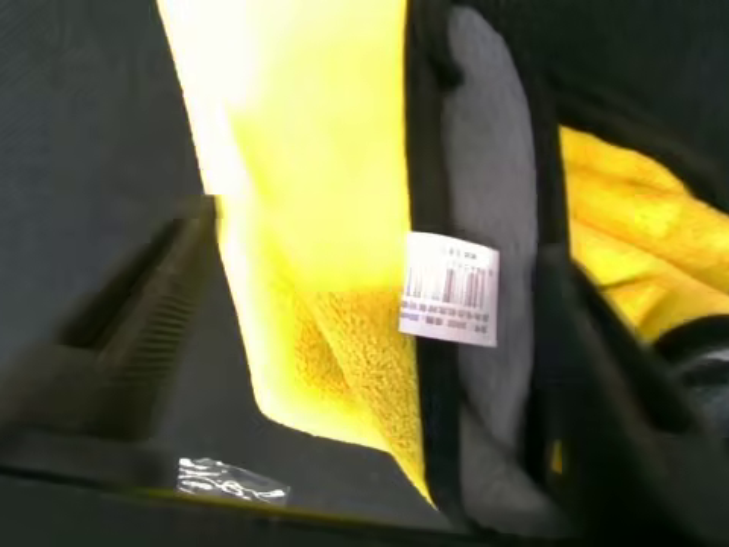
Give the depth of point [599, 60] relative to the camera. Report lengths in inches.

Around 6.1 in.

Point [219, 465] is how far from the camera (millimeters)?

Around 243 mm.

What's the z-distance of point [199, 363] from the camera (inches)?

Around 8.3 in.

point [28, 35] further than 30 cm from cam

Nope.

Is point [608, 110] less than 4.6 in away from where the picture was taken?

Nope.

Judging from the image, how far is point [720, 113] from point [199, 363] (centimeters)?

Around 21.4 cm.

